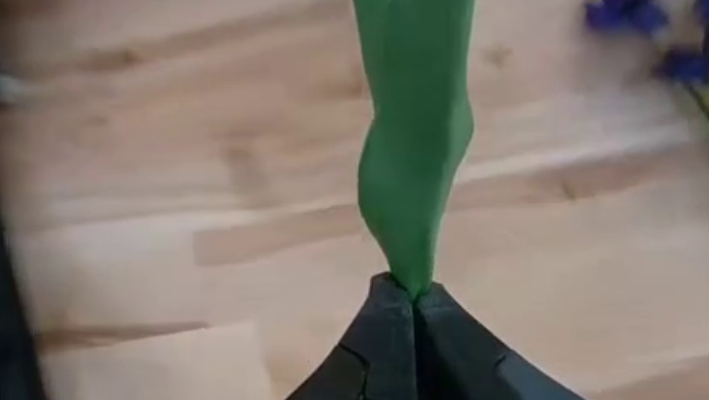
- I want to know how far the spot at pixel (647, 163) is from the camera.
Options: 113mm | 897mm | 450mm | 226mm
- 226mm
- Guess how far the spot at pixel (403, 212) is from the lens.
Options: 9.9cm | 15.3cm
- 9.9cm
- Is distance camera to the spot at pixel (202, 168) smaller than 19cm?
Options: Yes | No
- No
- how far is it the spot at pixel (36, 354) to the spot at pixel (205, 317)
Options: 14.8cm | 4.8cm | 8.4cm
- 8.4cm
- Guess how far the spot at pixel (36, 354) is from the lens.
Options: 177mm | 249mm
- 249mm
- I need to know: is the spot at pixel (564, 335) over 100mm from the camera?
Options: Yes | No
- Yes
